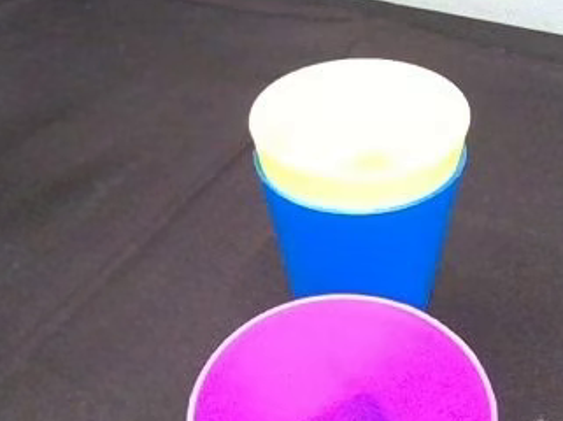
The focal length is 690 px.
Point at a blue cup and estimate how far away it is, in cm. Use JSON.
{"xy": [377, 253], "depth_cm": 19.8}
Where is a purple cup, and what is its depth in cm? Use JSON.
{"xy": [342, 418], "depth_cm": 18.4}
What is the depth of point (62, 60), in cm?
44.1
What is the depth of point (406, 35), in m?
0.43
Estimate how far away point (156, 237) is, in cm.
31.1
